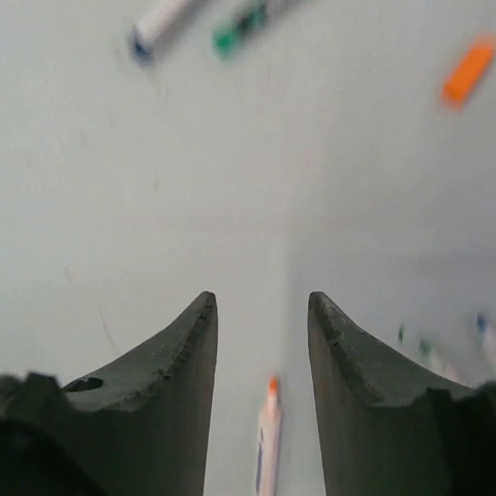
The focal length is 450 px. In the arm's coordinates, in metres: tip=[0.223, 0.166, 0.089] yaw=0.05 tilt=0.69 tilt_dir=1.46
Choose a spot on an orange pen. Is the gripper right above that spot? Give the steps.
Orange pen: pixel (465, 76)
Spot straight below the gripper: (243, 251)
Offset right in the picture ≈ 0.109 m
Offset up in the picture ≈ 0.086 m
Picture right, in the arm's axes = (cos(yaw), sin(yaw)) = (cos(0.05), sin(0.05)) = (0.999, 0.050)
Picture up, in the arm's axes = (-sin(yaw), cos(yaw)) = (-0.050, 0.999)
Move = offset right × picture right + offset up × picture up = 0.109 × (0.999, 0.050) + 0.086 × (-0.050, 0.999) = (0.105, 0.091) m
New position = tip + move = (0.223, 0.166) + (0.105, 0.091) = (0.328, 0.257) m
Length of the move = √(0.105² + 0.091²) = 0.139 m
Lined up (within 0.02 m)? 0.139 ≥ 0.02, so no
